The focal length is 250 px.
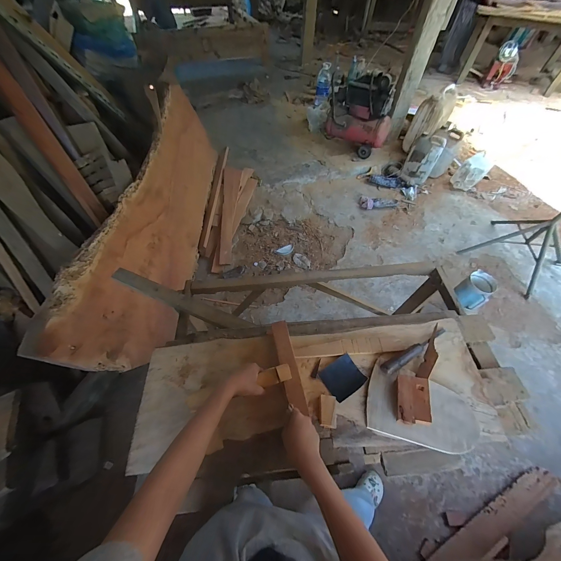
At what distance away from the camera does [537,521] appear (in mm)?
963

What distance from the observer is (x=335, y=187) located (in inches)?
86.92

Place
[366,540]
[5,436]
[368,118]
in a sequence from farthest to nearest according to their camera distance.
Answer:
[368,118] → [5,436] → [366,540]

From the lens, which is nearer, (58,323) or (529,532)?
(58,323)

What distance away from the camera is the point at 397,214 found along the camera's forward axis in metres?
1.958

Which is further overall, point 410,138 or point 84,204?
point 410,138

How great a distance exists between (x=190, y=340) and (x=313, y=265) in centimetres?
114.7

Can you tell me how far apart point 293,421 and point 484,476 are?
1175 millimetres

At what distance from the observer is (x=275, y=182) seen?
6.701 feet

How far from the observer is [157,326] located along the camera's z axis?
3.868 ft

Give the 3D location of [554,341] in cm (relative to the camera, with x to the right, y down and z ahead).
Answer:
(155.5, 34.8, 141.9)

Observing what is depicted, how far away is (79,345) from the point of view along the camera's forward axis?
853mm

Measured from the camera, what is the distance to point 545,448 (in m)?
1.160

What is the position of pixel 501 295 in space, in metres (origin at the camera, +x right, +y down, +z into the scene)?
(1.405, 0.096, 1.590)

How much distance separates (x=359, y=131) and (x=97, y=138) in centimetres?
187.1

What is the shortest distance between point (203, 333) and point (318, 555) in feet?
1.709

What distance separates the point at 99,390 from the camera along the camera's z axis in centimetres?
115.2

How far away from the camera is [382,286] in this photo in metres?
1.597

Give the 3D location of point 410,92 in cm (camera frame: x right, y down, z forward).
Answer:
(105.2, -152.1, 202.3)

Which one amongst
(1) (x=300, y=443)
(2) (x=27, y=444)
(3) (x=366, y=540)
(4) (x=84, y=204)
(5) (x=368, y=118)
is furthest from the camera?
(5) (x=368, y=118)

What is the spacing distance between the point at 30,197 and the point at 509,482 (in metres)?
2.337

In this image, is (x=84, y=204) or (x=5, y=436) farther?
(x=84, y=204)

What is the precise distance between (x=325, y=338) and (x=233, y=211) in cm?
138.7
